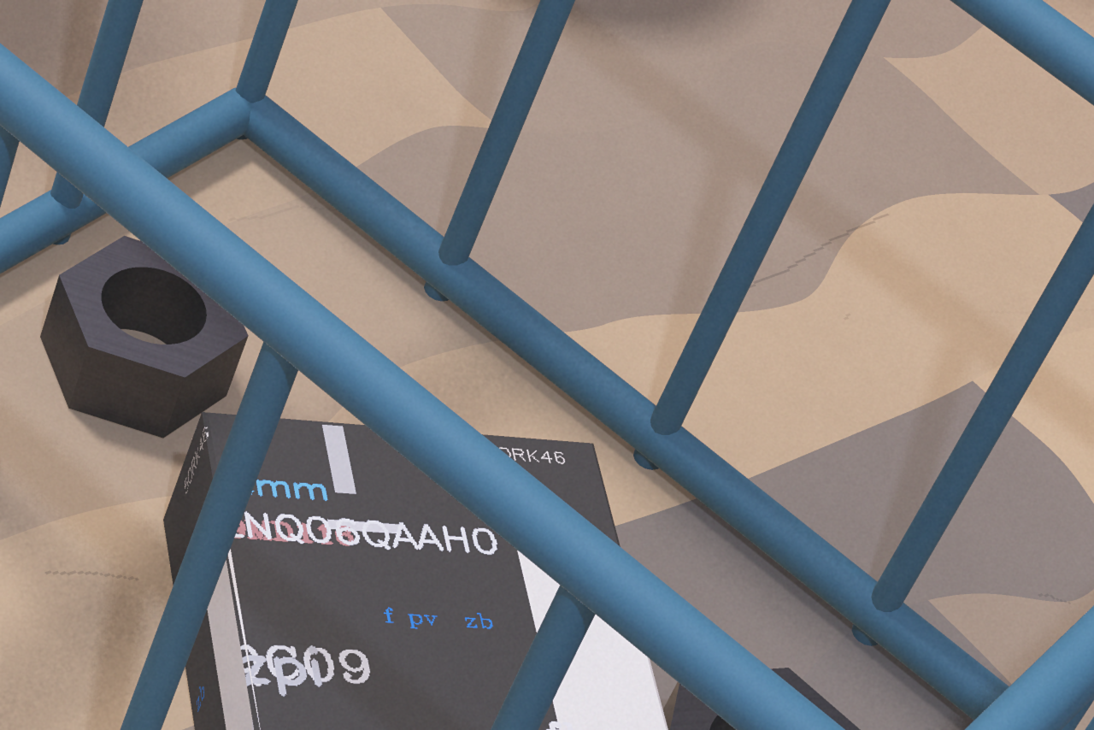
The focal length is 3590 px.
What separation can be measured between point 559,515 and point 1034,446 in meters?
0.281

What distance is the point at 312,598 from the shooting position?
0.614m

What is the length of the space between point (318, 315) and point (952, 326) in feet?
0.964

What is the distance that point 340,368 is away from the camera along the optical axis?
1.632 feet

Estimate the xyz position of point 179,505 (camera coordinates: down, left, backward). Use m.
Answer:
(0.025, 0.066, -0.648)

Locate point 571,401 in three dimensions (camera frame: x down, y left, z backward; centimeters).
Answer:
(0.7, -0.5, -71.6)

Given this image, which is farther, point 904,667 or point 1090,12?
point 1090,12

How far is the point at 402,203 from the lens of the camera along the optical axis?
2.382ft

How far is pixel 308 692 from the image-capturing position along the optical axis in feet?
1.966

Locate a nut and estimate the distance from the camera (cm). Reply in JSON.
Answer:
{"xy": [131, 364], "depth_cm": 66.1}

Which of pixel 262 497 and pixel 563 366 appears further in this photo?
pixel 563 366

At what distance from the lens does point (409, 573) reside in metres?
0.626

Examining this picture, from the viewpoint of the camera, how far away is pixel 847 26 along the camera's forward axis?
2.077 feet

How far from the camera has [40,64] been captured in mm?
736

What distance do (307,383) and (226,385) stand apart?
20mm

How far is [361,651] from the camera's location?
0.609 m

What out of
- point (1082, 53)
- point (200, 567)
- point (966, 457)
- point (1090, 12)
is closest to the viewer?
point (200, 567)

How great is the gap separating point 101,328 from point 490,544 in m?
0.086
